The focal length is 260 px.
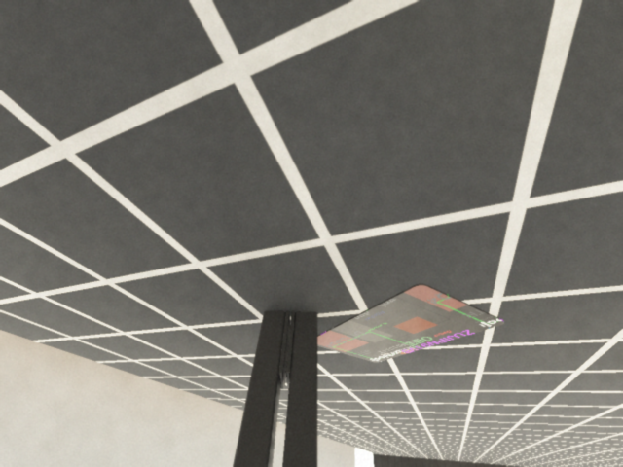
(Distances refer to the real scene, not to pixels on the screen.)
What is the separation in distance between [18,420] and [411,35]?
41.4cm

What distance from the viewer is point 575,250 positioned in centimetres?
8.0

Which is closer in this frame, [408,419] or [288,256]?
[288,256]

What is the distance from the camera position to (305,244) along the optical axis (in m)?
0.088

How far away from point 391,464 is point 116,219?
1.397 meters

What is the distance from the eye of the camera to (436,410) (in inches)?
11.18

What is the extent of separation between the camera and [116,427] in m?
0.323

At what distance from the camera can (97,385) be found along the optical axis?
313mm

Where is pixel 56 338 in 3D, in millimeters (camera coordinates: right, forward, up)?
(-186, 193, -76)

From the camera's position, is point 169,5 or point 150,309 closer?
point 169,5

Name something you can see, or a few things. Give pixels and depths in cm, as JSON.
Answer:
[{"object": "card", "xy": [406, 325], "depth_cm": 12.8}]

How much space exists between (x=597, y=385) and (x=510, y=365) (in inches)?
2.98

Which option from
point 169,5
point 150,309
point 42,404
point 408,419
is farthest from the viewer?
point 408,419

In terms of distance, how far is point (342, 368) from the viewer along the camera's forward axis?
7.63 inches

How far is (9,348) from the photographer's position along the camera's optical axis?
25.3cm

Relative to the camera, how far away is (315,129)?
0.058m

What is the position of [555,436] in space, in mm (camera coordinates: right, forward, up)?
(327, 356, -273)

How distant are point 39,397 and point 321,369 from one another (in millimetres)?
295
